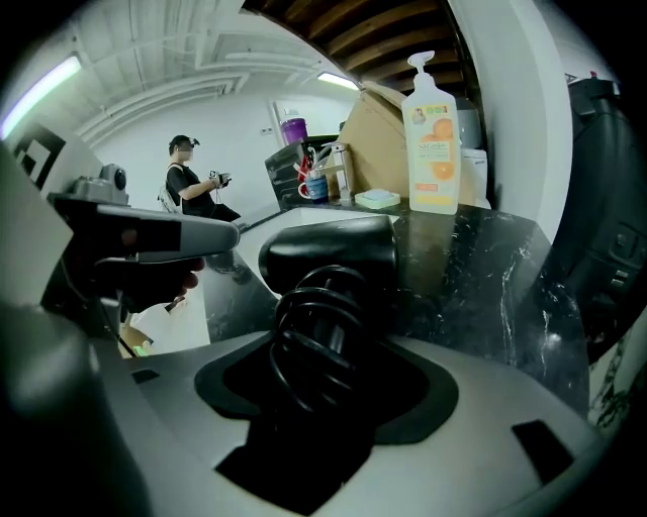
Operator: From where this photo was taken, how far away is the point at column 244, row 200 in m? Roughly is fine.
Robot: The depth is 2.10 m.
Operator: Less than 4 m from the camera: is that where the point at column 203, row 153 is? True or false?
Robot: True
Operator: Find the distance between the point at column 290, row 170 and the point at column 244, row 200. I need it in m. Roughly is fine.
Robot: Looks like 1.61 m.
Operator: How far off is the point at column 228, row 272 from whoever took this picture in m? Roughly is fine.
Robot: 0.25 m, roughly.
Operator: Distance from camera to the point at column 290, row 170: does it exceed 1.6 m? True or false?
Robot: False
Operator: Find the depth of the point at column 299, row 221. I need it in m. Roughly is fine.
Robot: It's 0.44 m away.
Operator: depth from camera for the point at column 230, row 186
I need it in m. Roughly is fine.
Robot: I'd estimate 1.91 m.
Operator: Range to the point at column 207, row 248 in m? Roughly is fine.
Robot: I'd estimate 0.09 m.
